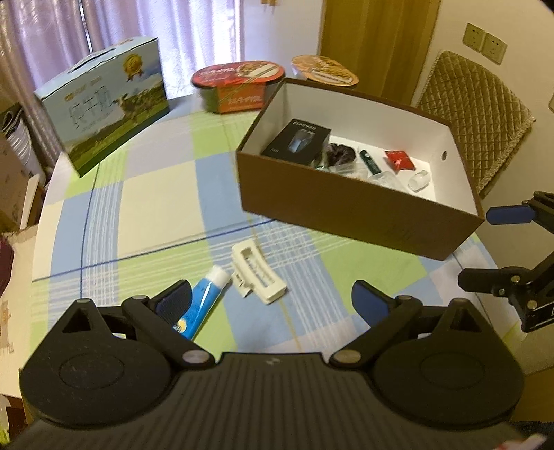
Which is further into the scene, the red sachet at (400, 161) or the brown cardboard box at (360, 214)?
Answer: It would be the red sachet.
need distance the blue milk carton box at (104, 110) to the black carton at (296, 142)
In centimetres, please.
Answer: It comes to 39.0 cm.
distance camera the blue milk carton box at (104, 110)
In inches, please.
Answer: About 16.0 in.
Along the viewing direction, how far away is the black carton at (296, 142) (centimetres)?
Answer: Approximately 42.9 cm.
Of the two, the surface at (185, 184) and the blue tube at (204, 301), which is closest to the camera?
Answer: The blue tube at (204, 301) is closer.
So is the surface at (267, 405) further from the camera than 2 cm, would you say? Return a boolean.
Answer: true
